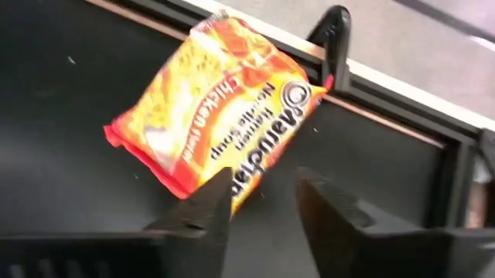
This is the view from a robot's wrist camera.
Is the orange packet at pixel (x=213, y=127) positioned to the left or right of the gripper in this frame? left
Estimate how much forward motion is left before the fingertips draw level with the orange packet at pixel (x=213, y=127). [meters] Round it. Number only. 0.08
